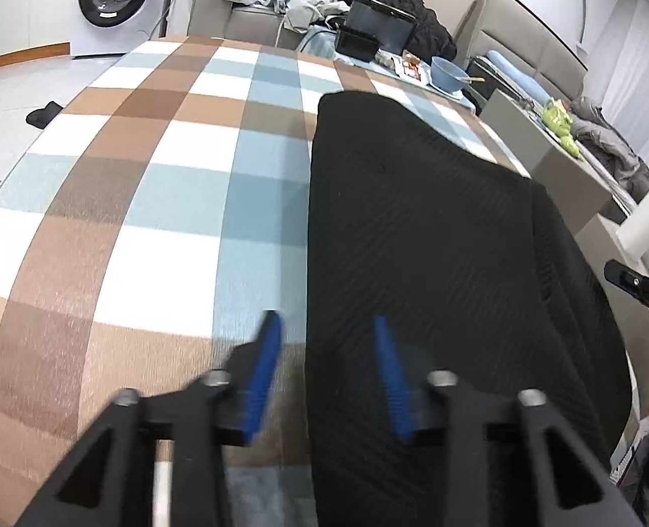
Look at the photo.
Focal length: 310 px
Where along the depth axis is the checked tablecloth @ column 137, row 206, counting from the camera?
17.3 cm.
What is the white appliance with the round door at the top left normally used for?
It is normally used for washing clothes.
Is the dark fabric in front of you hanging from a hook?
No, it isn't.
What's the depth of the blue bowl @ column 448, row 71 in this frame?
97.3 cm.
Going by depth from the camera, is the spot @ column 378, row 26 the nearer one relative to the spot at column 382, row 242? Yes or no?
No.
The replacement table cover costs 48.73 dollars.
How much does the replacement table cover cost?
The replacement table cover costs 48.73 dollars.
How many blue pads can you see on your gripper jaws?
There are two blue pads.
